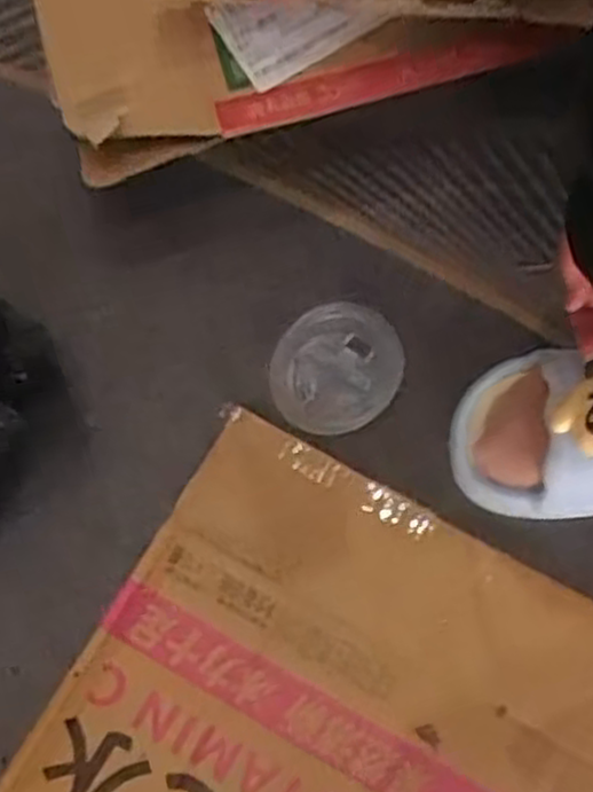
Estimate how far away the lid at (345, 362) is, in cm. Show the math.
Endpoints: (267, 369), (405, 369)
True size ≈ 9.7 cm
Size in pixels = 405 - 267 = 138 px
Focal length ≈ 850 px
Distance from the camera = focal length · true size / size in pixels = 850 · 9.7 / 138 = 59.7 cm
